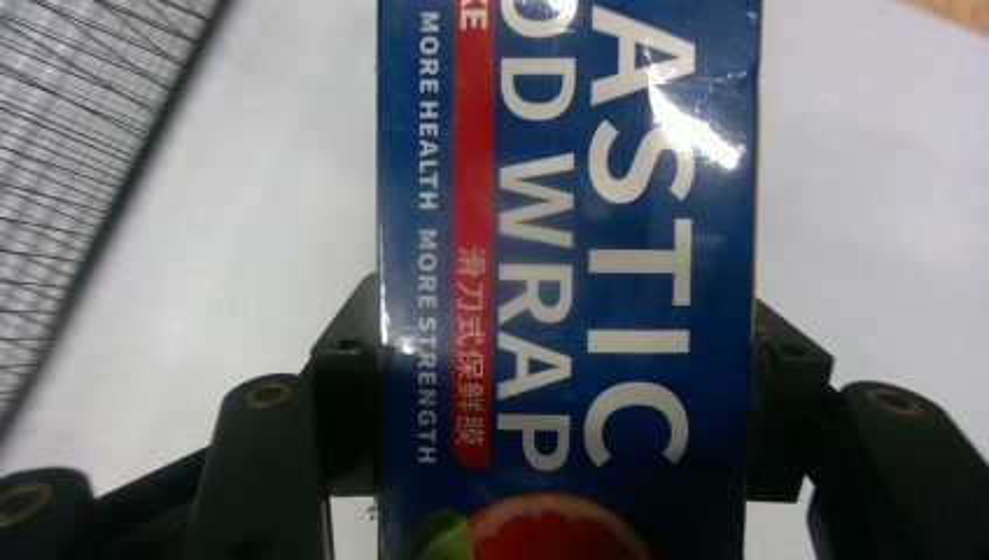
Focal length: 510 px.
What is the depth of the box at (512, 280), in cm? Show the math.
Physical size ≈ 4.4 cm
Opposite edges: (381, 280), (752, 280)
Size in the image = 752 − 381 = 371 px
Depth = focal length × physical size / size in the image = 510 × 4.4 / 371 = 6.0 cm
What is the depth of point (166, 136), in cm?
24.9
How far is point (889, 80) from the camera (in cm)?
25.6
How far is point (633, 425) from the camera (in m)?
0.062
